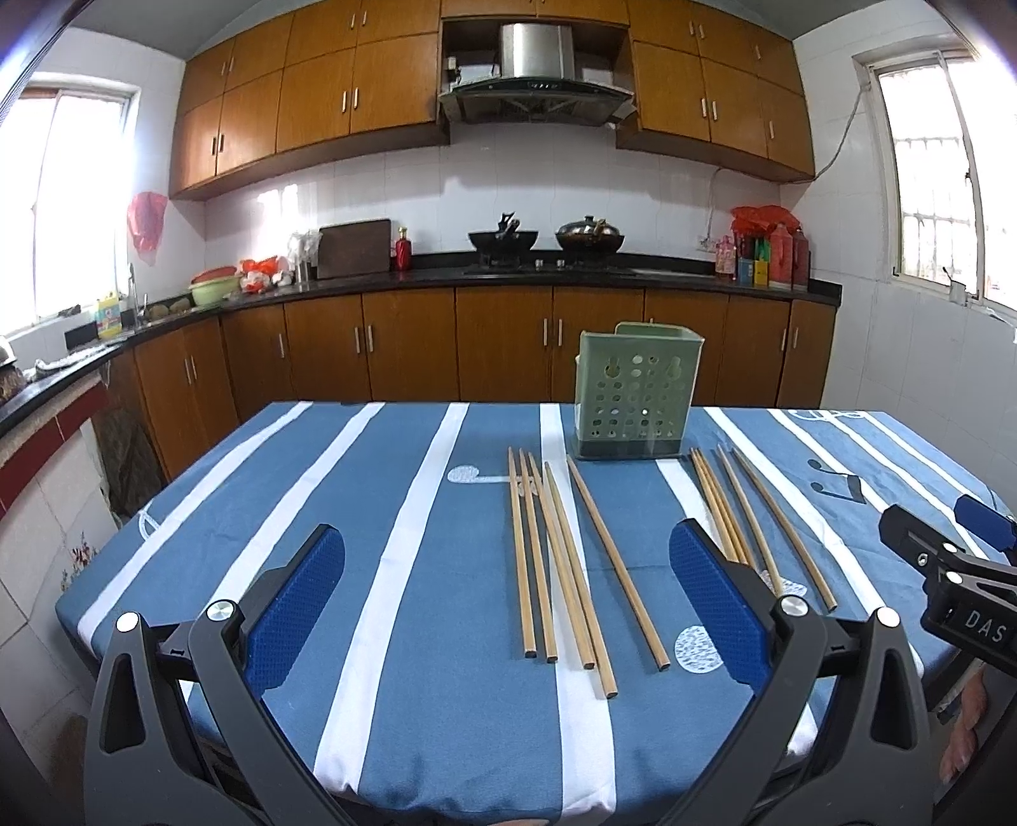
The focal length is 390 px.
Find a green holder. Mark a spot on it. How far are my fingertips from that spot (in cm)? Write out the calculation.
Where the fingertips would meet: at (506, 514), depth: about 13.1 cm
Green holder: at (636, 394), depth: about 39.7 cm
Ahead = object depth - fingertip depth = 39.7 - 13.1 = 26.6 cm
Right of the fingertips: about 13.6 cm
Down from the fingertips: about -5.3 cm
Distance = sqrt(ahead^2 + right^2 + down^2) = sqrt(26.6^2 + 13.6^2 + (-5.3)^2) = 30.3 cm
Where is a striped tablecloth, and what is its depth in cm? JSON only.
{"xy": [382, 636], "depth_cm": 21.3}
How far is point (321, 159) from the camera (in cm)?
157.3
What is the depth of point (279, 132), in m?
1.281
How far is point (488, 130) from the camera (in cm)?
165.2
